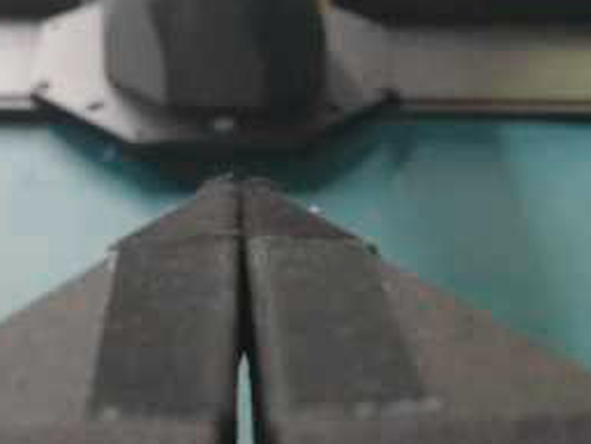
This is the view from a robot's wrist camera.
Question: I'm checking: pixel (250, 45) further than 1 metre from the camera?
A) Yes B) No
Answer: B)

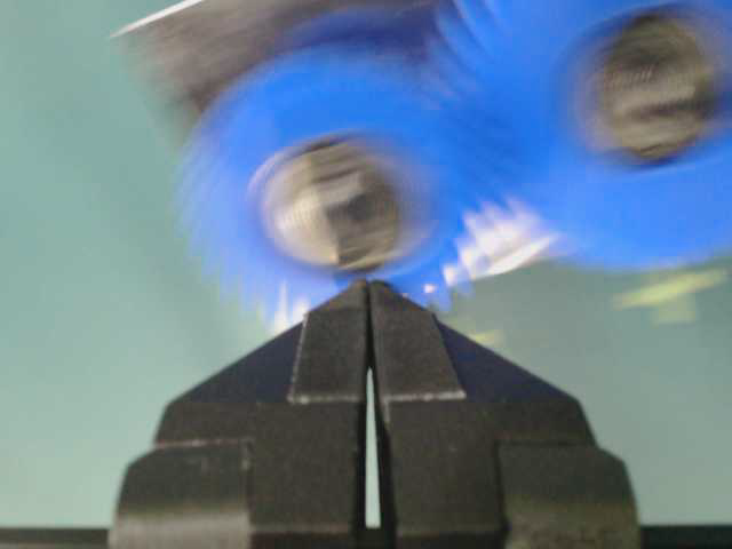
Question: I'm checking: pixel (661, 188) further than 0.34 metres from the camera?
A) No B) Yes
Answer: A)

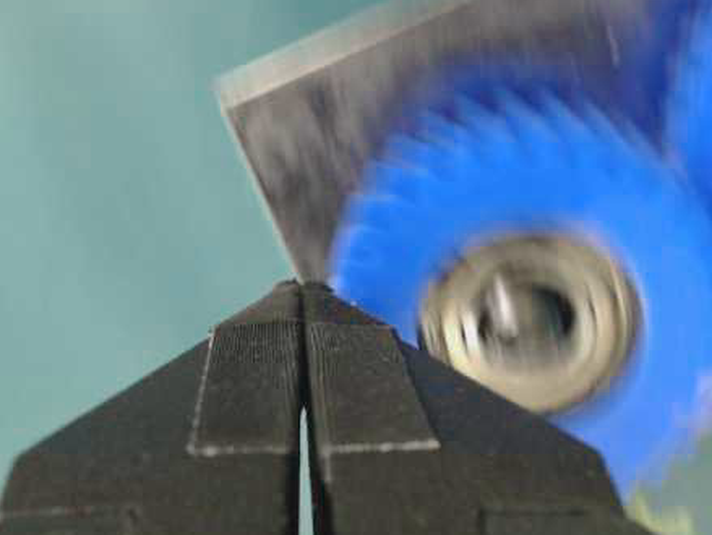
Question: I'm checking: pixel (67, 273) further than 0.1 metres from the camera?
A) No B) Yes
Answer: B)

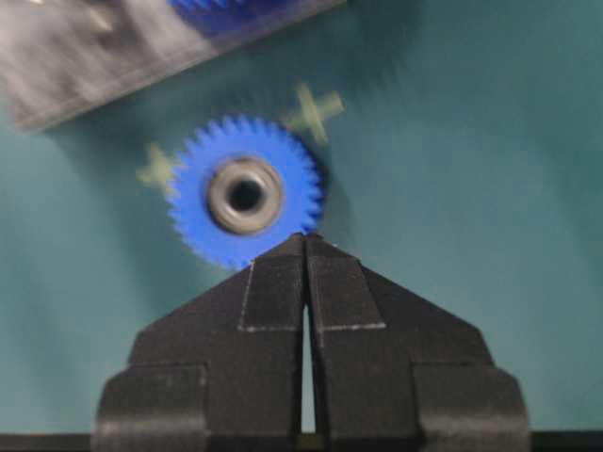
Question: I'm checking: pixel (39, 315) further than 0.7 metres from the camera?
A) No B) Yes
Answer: A)

